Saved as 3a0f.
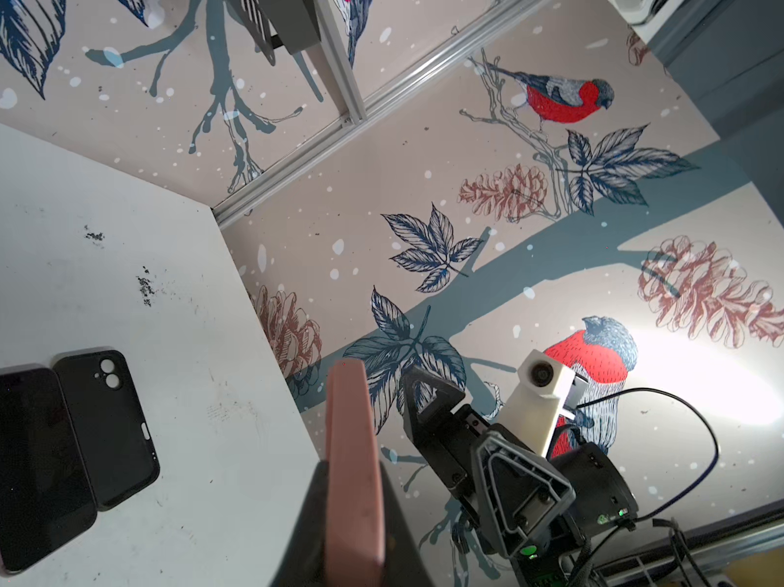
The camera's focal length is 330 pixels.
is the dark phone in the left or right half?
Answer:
left
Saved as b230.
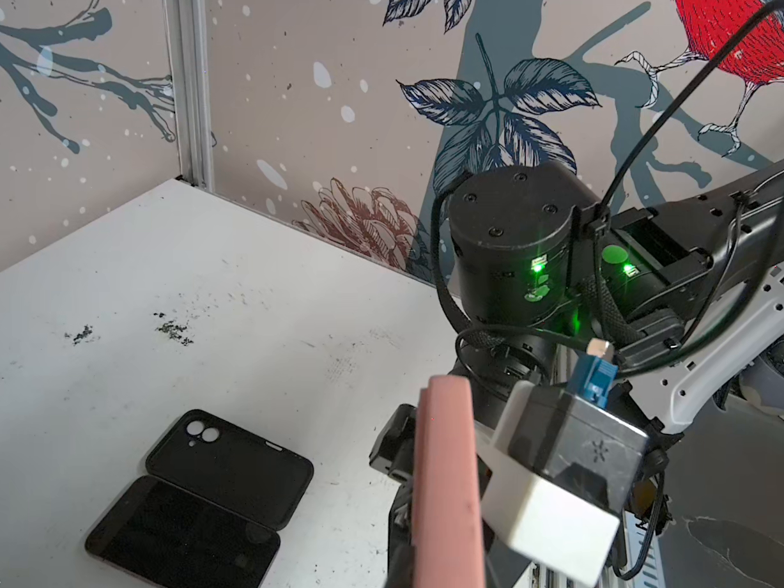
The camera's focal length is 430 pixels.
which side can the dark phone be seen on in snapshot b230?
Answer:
left
